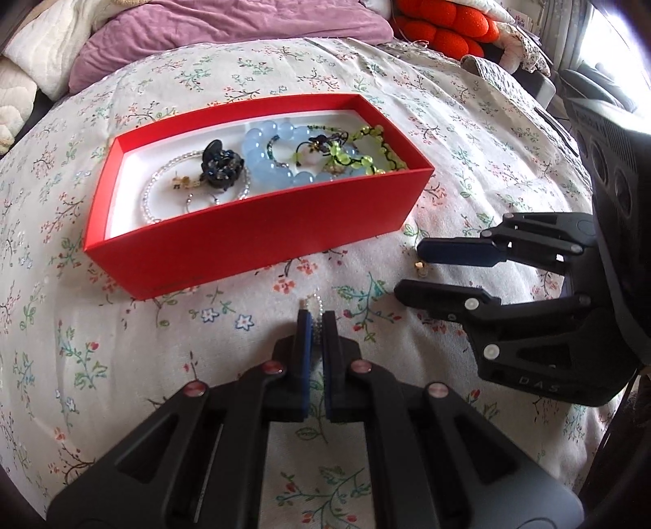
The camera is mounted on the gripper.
depth check: point (348,114) vs point (273,411), which is farther -> point (348,114)
depth check: point (258,308) vs point (234,386), which is farther -> point (258,308)
depth check: point (367,284) vs point (244,348), which is farther -> point (367,284)
the depth at point (202,134)? -> about 137 mm
distance from point (273,411) to point (258,308)? -> about 64 mm
Find the real distance, not the image one, between point (367,284) and point (202,134). -> about 140 mm
